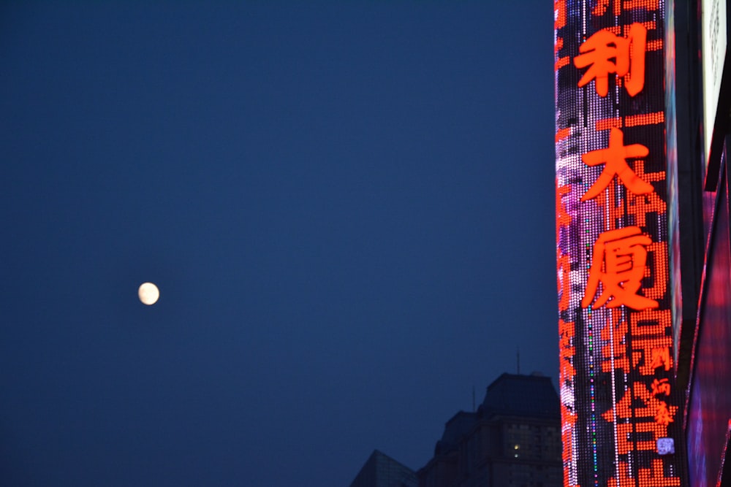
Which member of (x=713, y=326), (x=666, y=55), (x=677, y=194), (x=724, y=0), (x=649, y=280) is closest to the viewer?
(x=724, y=0)

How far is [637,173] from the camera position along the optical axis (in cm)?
3538

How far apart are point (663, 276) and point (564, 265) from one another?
13.9ft

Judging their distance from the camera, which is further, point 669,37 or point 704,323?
point 669,37

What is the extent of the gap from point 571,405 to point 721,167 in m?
26.7

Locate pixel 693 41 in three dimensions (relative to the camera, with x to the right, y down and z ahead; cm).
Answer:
(407, -250, 1547)

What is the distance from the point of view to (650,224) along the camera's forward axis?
3491cm

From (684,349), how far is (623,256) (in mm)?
18229

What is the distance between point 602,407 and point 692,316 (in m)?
20.1

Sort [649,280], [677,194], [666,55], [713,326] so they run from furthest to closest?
1. [649,280]
2. [666,55]
3. [677,194]
4. [713,326]

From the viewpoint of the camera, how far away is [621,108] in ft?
120

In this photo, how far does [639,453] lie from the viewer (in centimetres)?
3425

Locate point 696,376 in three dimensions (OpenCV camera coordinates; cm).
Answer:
(389, 156, 1466)

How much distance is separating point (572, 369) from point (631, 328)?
8.01ft

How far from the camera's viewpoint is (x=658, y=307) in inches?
1339

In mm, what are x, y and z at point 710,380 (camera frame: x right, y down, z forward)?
(3491, 1392, 12633)

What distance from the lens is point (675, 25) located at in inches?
640

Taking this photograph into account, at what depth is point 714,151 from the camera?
10.9 metres

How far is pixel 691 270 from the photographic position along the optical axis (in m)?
15.8

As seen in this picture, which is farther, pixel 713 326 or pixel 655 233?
pixel 655 233

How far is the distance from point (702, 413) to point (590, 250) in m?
22.9

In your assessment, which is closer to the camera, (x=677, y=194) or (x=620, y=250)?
(x=677, y=194)

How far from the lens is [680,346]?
16.8m
